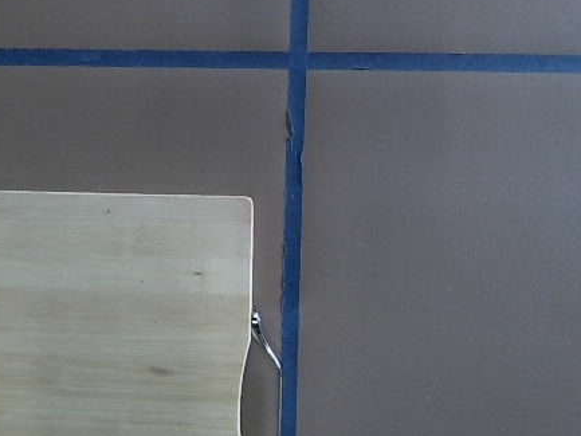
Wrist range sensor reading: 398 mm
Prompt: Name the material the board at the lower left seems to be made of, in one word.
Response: Wood

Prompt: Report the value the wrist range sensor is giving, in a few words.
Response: 398 mm

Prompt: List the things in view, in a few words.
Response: Board with metal handle, tape strips, flat surface

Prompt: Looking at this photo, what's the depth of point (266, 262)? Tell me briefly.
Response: 14.1 inches from the camera.

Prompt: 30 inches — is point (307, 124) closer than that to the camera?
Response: Yes.

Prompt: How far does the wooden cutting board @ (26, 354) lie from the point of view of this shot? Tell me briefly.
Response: The depth is 13.4 inches.

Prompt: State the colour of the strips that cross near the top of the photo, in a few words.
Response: Blue

